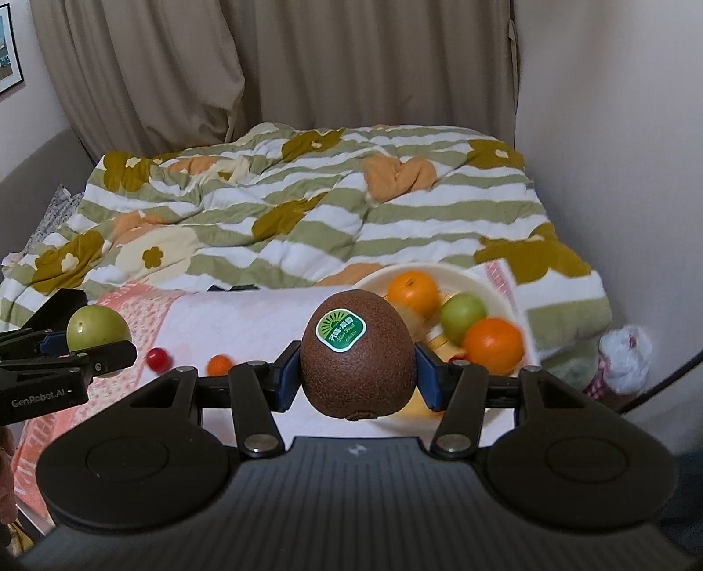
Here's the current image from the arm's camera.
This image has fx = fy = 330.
- What distance separates pixel (351, 180) from the camera, in centimeters? Number only.
= 84.5
- Tell me which of pixel (316, 157) and pixel (596, 198) is more distant from the lens.
= pixel (316, 157)
- Give an estimate of the distance between pixel (316, 157) and pixel (622, 404). Give it in centimeters. Number only.
= 117.0
- Tell me the distance from the camera to pixel (622, 404). Give it in centimeters. Number only.
= 52.8
